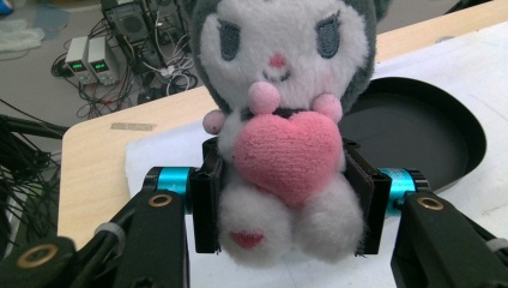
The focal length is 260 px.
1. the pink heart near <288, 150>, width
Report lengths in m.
Close to 0.031 metres.
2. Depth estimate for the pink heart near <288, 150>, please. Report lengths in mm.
76 millimetres or so.
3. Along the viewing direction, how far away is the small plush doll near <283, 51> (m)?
0.084 metres.
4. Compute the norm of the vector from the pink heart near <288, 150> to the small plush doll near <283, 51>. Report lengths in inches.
About 1.3 inches apart.
